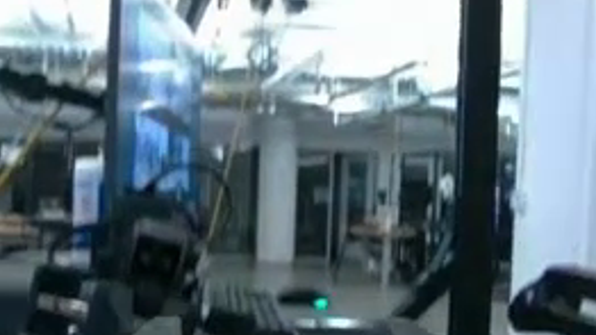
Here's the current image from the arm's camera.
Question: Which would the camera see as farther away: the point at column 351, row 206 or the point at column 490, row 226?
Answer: the point at column 351, row 206

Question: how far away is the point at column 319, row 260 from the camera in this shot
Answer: 421 cm

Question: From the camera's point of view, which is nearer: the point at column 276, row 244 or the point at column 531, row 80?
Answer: the point at column 531, row 80

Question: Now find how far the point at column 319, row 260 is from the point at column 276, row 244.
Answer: 26 cm

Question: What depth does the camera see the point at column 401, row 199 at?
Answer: 434 cm

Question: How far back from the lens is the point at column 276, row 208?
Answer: 424 cm

